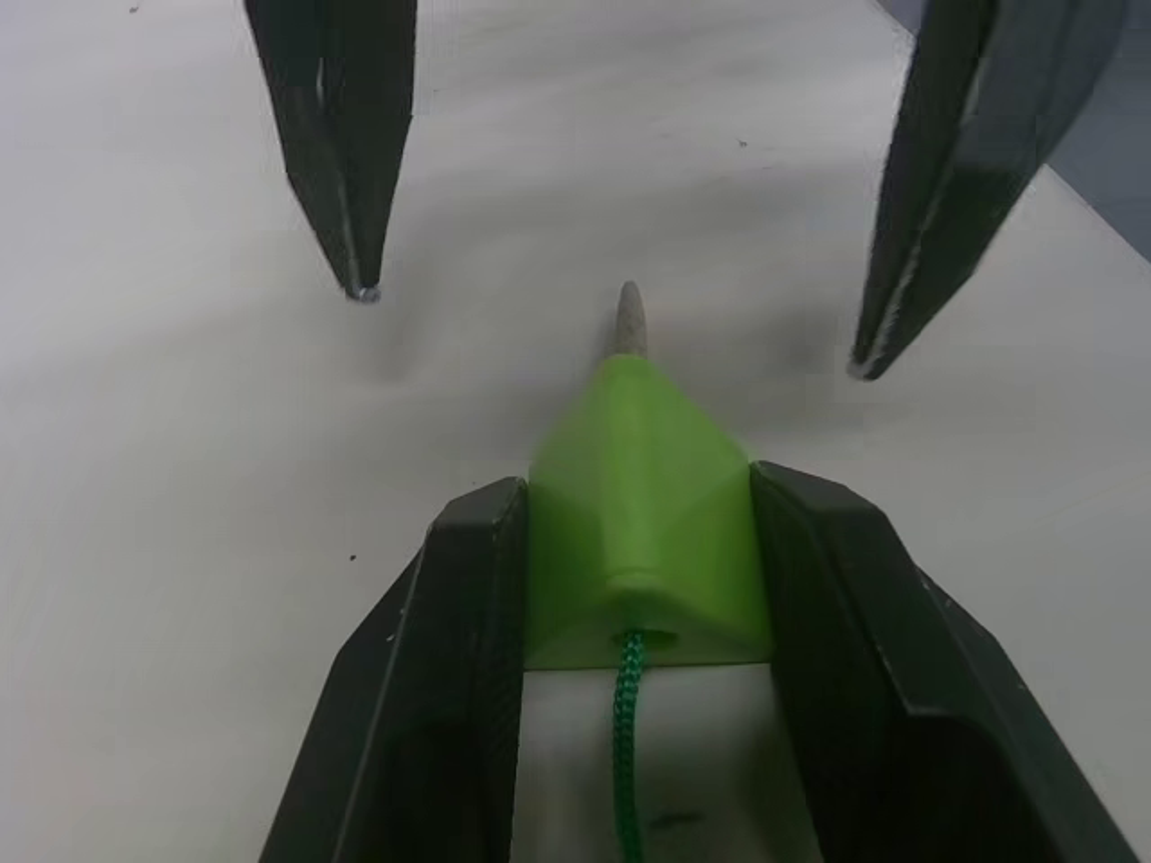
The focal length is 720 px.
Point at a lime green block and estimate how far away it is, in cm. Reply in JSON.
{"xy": [639, 542], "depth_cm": 7.4}
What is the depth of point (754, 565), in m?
0.09
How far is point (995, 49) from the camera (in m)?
0.07
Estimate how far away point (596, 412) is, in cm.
8.8
